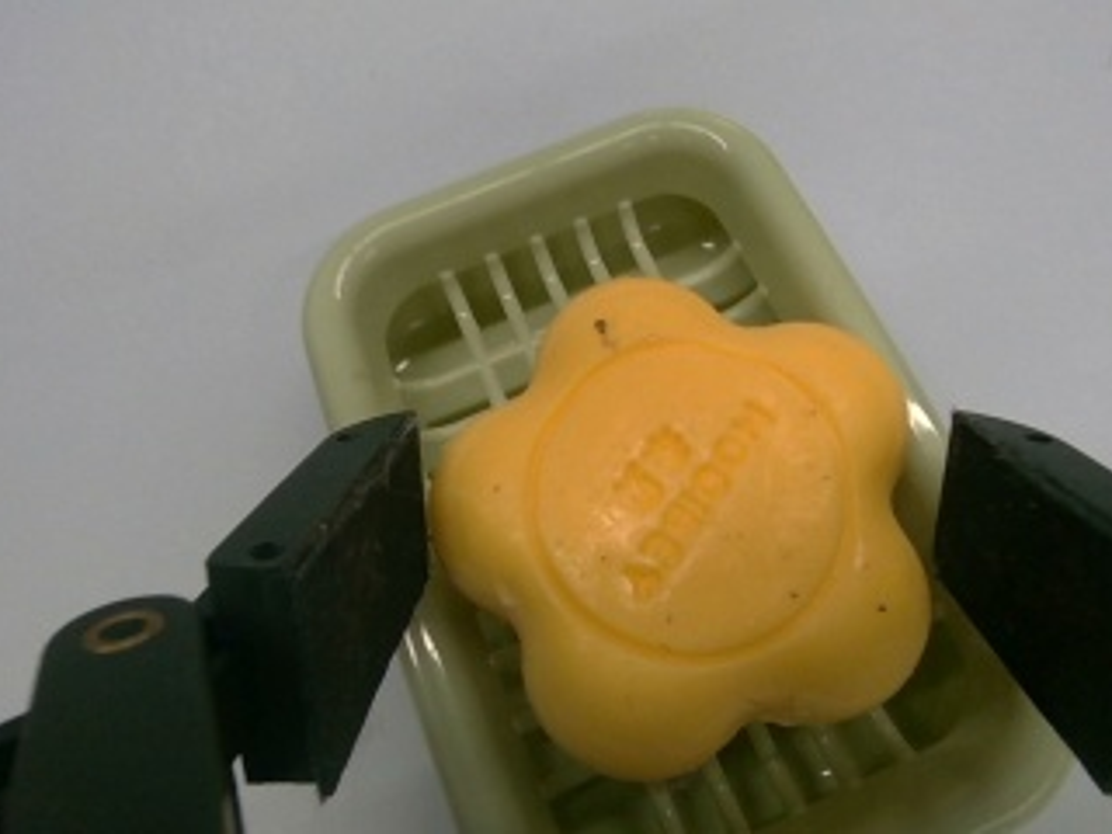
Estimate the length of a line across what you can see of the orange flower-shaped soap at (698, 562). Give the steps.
True size ≈ 5.2 cm
Opposite edges: (607, 287), (752, 722)
Size in pixels = sqrt((752 - 607)^2 + (722 - 287)^2) = 459 px
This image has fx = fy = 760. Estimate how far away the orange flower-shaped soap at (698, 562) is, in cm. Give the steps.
Depth = focal length * true size / size in pixels = 760 * 5.2 / 459 = 8.6 cm
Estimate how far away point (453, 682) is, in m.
0.101
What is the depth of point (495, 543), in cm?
8.8
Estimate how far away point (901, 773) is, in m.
0.101
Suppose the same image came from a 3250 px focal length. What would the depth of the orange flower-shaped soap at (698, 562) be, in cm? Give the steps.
Depth = focal length * true size / size in pixels = 3250 * 5.2 / 459 = 36.8 cm
